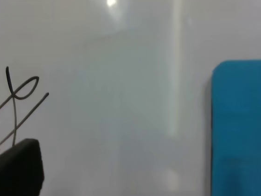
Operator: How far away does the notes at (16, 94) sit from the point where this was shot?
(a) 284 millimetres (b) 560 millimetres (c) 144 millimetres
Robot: a
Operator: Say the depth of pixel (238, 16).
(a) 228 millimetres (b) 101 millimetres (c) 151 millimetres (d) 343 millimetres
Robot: a
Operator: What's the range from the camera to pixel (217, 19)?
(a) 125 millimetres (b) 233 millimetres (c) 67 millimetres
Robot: b
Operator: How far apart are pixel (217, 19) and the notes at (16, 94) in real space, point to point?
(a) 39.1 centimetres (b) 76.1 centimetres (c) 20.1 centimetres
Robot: c
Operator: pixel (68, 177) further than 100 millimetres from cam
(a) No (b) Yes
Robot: b
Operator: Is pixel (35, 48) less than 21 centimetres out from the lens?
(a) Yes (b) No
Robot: b
